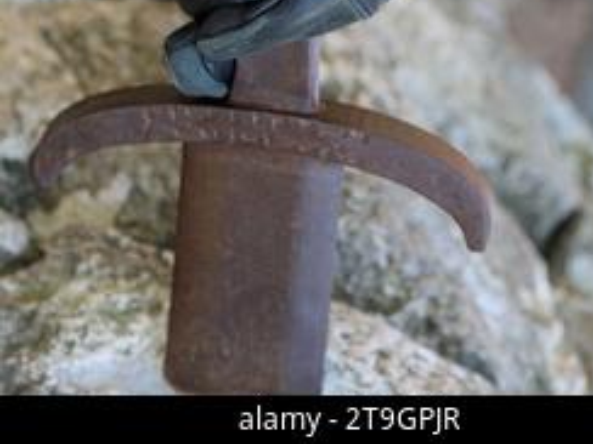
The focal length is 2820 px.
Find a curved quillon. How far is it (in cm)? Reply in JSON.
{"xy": [275, 139], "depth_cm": 84.9}
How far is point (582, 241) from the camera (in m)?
1.112
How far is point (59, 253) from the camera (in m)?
0.928
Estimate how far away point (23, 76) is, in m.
0.977
